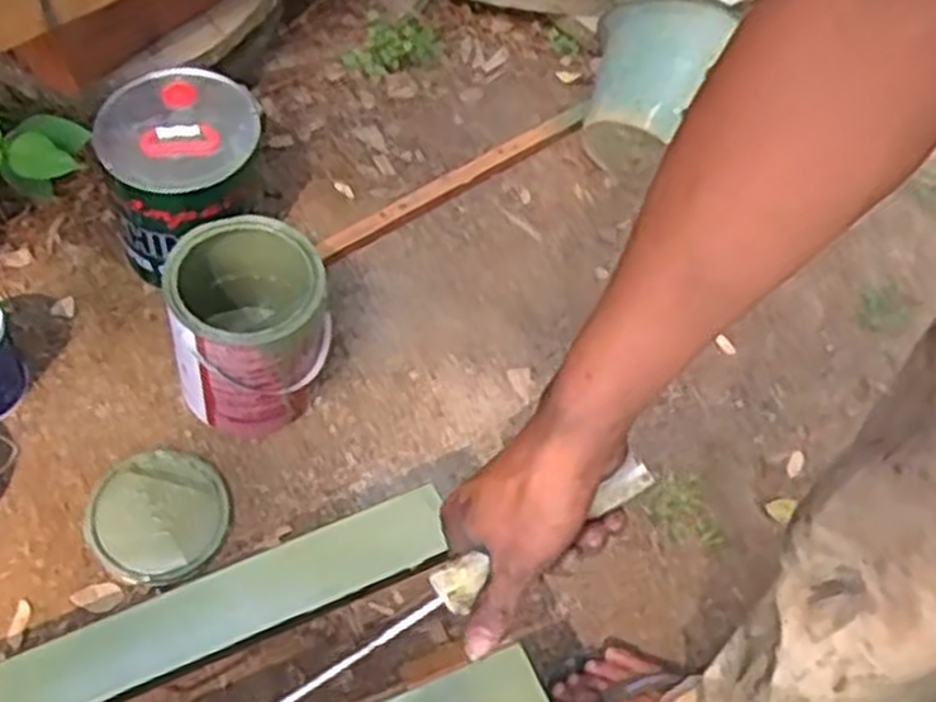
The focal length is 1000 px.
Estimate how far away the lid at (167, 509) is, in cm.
109.0
